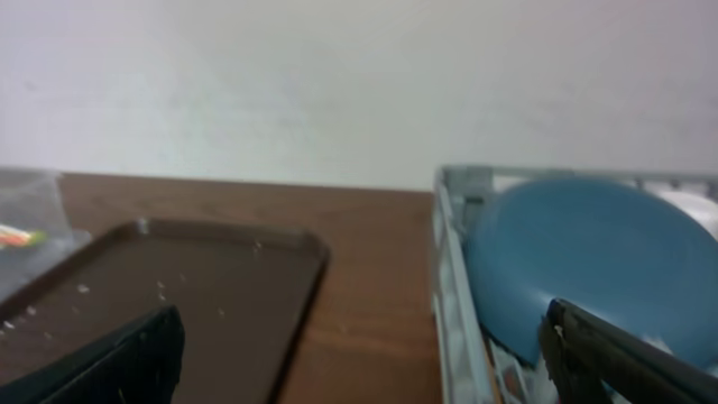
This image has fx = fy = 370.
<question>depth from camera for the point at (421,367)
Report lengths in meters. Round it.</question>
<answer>Approximately 0.31 meters.</answer>
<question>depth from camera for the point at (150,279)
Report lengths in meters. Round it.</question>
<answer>Approximately 0.41 meters.</answer>
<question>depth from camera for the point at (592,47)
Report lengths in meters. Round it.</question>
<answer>Approximately 0.50 meters.</answer>
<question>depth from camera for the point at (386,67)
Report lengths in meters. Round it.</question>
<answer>Approximately 0.55 meters.</answer>
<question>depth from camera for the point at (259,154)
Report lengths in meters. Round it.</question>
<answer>Approximately 0.64 meters.</answer>
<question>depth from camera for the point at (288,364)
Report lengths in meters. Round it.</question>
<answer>Approximately 0.31 meters.</answer>
